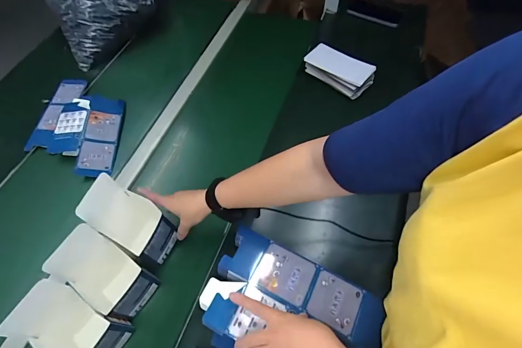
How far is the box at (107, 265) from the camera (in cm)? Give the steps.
Endpoints: (60, 244), (143, 306)
Actual size ≈ 17.3 cm
Apparent size = √((143 − 60)² + (306 − 244)²) = 104 px
Focal length ≈ 300 px
Depth = focal length × actual size / apparent size = 300 × 17.3 / 104 = 49.9 cm
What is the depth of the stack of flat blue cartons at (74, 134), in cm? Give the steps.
Endpoints: (34, 128), (114, 163)
Actual size ≈ 22.7 cm
Apparent size = √((114 − 34)² + (163 − 128)²) = 87 px
Depth = focal length × actual size / apparent size = 300 × 22.7 / 87 = 78.3 cm
